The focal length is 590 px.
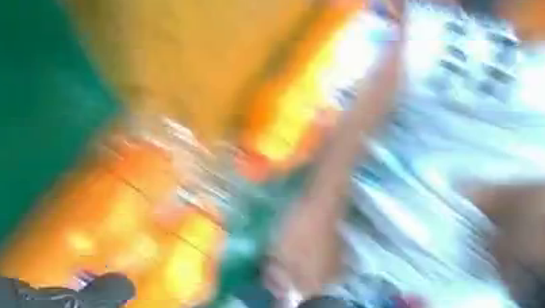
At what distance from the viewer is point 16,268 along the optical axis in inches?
13.33

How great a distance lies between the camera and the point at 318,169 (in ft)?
2.834

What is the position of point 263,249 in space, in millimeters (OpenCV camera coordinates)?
(-17, 142, 868)

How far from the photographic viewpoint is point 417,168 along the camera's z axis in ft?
3.194

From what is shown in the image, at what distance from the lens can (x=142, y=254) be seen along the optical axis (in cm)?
38.7

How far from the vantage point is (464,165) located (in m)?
0.941

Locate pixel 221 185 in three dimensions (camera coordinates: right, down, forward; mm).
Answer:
(-59, 36, 653)

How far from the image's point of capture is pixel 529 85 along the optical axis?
0.827m

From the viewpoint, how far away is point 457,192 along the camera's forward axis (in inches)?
37.51

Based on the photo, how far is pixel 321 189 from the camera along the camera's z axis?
87.0 cm

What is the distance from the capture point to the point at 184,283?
483mm

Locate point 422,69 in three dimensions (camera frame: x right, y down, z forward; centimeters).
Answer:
(20.6, -11.7, 85.1)

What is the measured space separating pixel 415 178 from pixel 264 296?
0.310 meters
